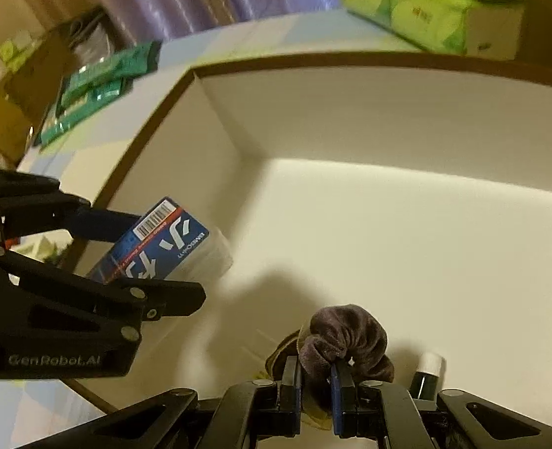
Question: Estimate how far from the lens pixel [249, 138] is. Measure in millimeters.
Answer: about 343 mm

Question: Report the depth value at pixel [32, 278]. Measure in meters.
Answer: about 0.114 m

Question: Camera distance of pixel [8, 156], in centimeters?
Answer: about 112.8 cm

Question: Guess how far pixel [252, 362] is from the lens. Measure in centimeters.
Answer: about 25.0 cm

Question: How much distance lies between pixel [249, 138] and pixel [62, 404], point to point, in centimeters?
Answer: about 31.2 cm

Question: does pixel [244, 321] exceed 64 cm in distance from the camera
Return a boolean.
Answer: false

